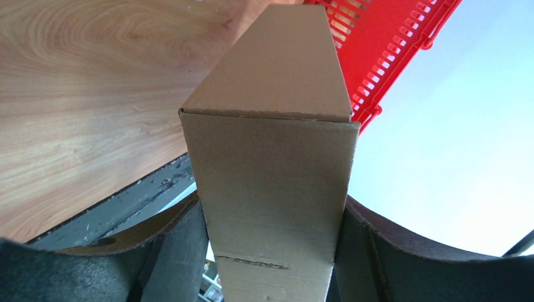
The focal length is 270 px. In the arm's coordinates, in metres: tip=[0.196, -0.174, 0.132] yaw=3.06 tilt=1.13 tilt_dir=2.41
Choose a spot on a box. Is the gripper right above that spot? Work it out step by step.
Box: at (271, 133)
Where the gripper would land: (77, 66)
Offset right in the image ≈ 0.015 m
Offset up in the image ≈ 0.065 m, ignoring height (the point only appears below the landing spot because of the viewpoint)
Image right, in the arm's axes = (cos(yaw), sin(yaw)) = (cos(3.06), sin(3.06)) = (-0.997, 0.082)
Image up, in the arm's axes = (-sin(yaw), cos(yaw)) = (-0.082, -0.997)
Move = offset right × image right + offset up × image up = 0.015 × (-0.997, 0.082) + 0.065 × (-0.082, -0.997) = (-0.020, -0.064) m
Goal = tip + move = (0.196, -0.174) + (-0.020, -0.064) = (0.176, -0.238) m
Distance to move = √((-0.020)² + (-0.064)²) = 0.067 m
Lined up (within 0.02 m)? 0.067 ≥ 0.02, so no
